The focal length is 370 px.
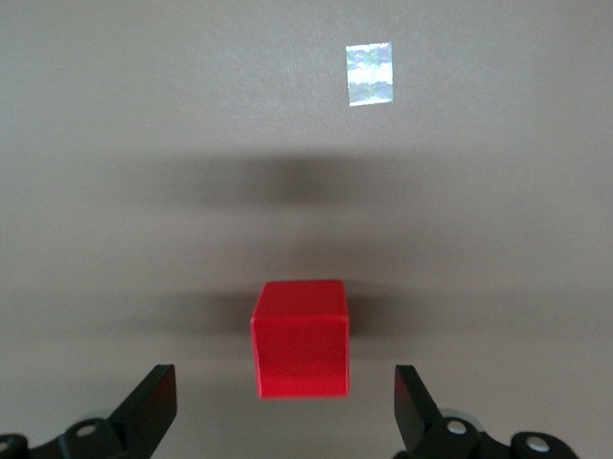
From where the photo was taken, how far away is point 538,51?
193 mm

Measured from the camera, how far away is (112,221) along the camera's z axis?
0.727 ft

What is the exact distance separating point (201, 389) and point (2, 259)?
0.493 ft

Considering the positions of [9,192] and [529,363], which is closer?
[9,192]

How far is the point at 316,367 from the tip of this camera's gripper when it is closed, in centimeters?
3.3

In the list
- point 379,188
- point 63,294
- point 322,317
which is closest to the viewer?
point 322,317

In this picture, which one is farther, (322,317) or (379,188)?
(379,188)

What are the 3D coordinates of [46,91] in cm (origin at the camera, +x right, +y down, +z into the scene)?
(-14.4, -7.8, 20.2)

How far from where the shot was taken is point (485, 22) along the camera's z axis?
19.0 cm

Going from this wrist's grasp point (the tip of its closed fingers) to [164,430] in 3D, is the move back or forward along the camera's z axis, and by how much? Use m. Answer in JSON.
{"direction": "back", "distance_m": 0.026}

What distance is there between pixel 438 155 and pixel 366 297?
96 millimetres

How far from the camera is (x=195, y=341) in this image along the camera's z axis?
243 millimetres

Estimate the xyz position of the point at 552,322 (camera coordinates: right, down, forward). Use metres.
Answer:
(0.156, 0.057, 0.236)

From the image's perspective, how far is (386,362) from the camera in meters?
0.246

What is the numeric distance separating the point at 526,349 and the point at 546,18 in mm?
195

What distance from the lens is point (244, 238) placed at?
22.4cm

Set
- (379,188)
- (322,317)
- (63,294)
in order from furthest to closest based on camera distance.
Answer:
(63,294), (379,188), (322,317)

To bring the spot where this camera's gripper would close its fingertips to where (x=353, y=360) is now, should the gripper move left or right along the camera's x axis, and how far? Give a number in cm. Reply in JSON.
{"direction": "right", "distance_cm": 4.0}

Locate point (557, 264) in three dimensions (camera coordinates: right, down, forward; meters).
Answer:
(0.152, 0.019, 0.226)

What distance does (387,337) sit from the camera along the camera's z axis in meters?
0.241

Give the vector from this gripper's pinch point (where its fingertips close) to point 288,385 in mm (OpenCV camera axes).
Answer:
(-1, 19, 32)

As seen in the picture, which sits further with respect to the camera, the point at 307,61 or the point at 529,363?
the point at 529,363

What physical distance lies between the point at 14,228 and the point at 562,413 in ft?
1.241

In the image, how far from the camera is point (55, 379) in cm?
25.3

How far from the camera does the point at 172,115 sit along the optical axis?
20.5 centimetres

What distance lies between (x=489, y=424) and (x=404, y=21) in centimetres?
26.5

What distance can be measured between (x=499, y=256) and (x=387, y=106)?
0.113 metres
